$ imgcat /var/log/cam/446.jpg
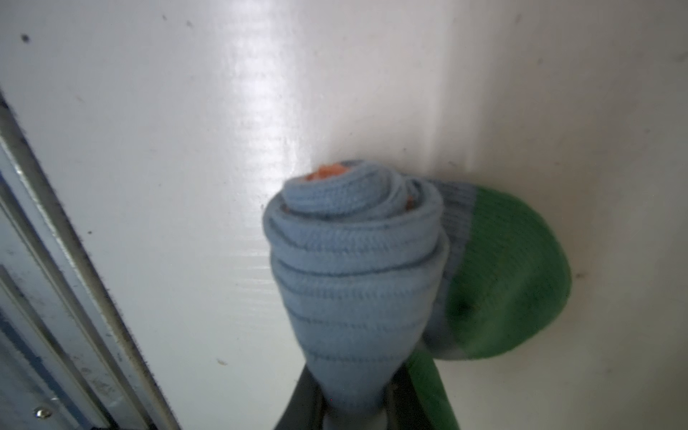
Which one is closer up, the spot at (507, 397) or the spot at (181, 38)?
the spot at (181, 38)
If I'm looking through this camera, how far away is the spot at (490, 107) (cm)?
around 7.8 cm
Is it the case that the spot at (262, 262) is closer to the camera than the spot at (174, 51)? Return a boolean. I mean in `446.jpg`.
false
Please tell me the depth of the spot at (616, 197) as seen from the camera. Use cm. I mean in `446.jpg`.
around 8.7 cm
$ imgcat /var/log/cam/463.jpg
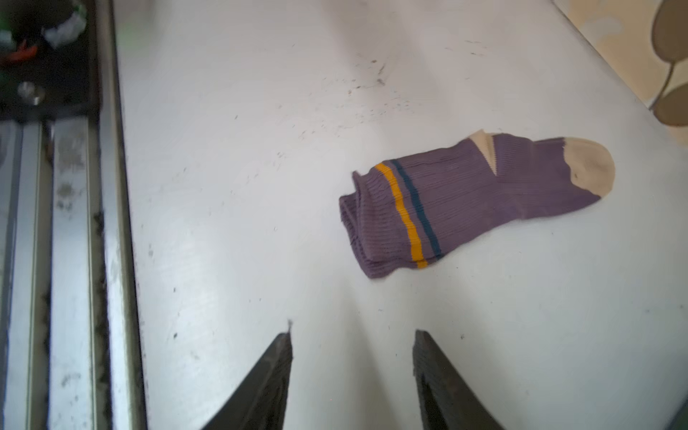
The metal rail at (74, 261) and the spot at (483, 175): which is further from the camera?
the spot at (483, 175)
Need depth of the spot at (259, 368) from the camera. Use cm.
around 7.2 cm
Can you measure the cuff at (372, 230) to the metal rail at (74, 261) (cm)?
around 21.3 cm
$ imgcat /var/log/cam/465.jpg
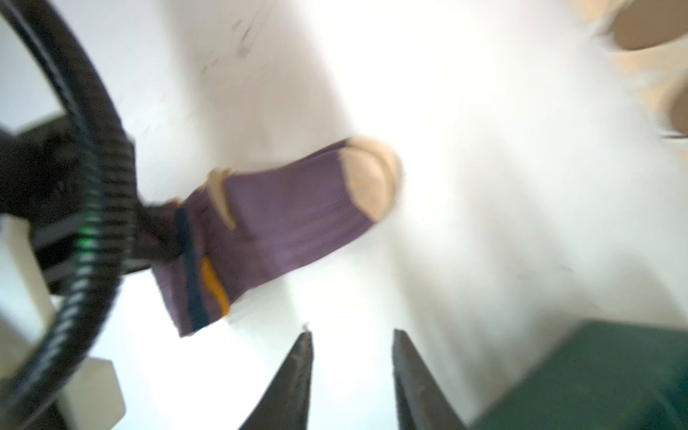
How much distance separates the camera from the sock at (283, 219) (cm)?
around 22.0 cm
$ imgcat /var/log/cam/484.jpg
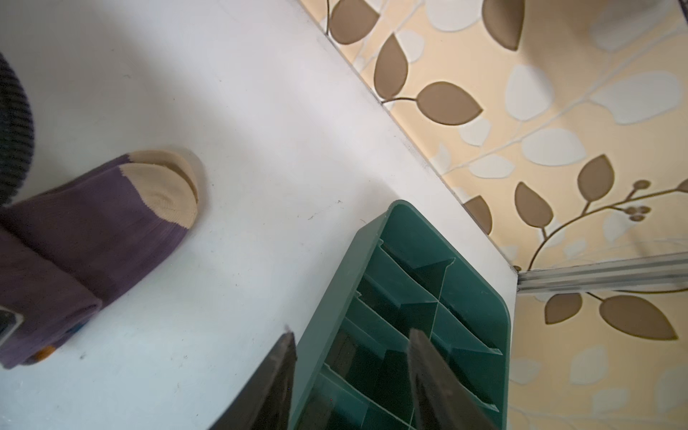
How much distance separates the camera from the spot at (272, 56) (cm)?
around 35.5 cm
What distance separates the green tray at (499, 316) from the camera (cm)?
around 33.2 cm
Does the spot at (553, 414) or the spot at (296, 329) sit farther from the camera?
the spot at (553, 414)
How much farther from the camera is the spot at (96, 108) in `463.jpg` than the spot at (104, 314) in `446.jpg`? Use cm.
7.7 cm
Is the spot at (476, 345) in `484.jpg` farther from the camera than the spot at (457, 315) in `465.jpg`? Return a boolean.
true
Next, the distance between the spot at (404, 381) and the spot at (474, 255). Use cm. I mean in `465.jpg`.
around 20.3 cm
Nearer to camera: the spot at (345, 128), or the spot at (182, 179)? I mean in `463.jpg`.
the spot at (182, 179)
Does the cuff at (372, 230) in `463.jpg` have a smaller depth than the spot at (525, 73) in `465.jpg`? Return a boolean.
true
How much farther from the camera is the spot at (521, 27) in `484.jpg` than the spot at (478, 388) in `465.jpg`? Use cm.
11.5 cm
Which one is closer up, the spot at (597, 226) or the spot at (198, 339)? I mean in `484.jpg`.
the spot at (198, 339)
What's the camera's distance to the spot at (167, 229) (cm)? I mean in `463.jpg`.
around 18.7 cm
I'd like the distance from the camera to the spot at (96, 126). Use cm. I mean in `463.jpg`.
around 20.3 cm
